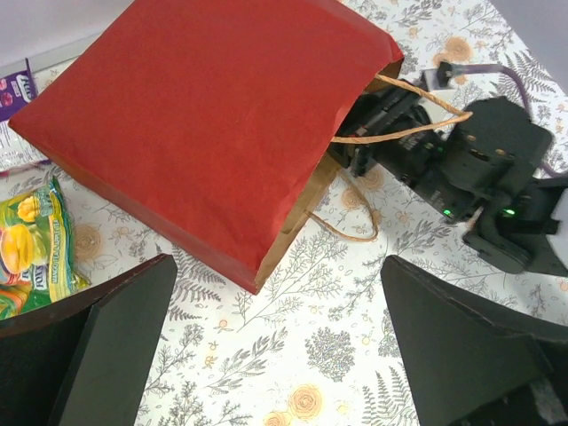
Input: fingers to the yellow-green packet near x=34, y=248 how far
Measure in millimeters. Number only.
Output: 336
